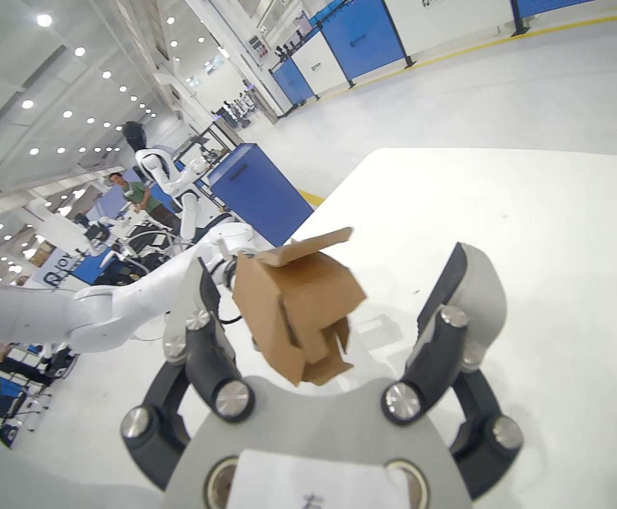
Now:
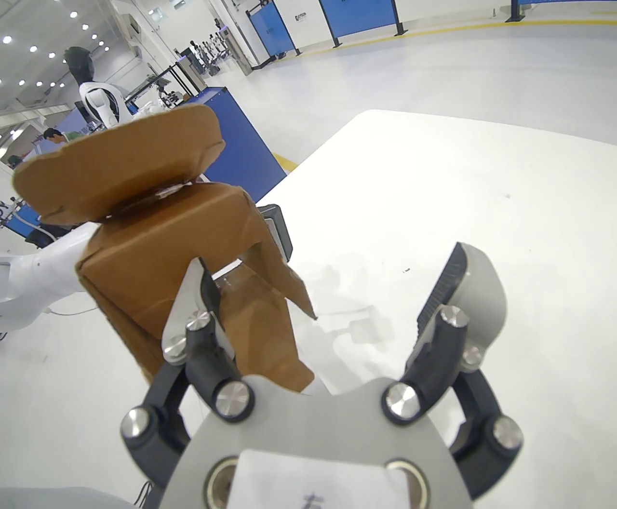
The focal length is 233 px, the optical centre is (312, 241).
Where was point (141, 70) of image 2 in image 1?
[184, 130]
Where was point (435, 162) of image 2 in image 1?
[437, 193]
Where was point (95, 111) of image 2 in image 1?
[150, 173]
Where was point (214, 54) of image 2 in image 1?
[245, 109]
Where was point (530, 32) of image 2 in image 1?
[538, 42]
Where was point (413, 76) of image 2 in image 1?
[427, 104]
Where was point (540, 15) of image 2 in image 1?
[545, 24]
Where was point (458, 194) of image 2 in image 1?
[458, 221]
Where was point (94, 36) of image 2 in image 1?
[142, 106]
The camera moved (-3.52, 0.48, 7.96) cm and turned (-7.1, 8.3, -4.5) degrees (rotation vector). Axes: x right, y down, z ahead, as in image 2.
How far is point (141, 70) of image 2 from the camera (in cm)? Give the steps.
Match in image 1: (184, 130)
Lens distortion: too large to triangulate
Depth by eye ≈ 469.5 cm
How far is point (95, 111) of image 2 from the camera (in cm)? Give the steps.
Match in image 1: (150, 173)
Lens distortion: too large to triangulate
Depth by eye ≈ 146.6 cm
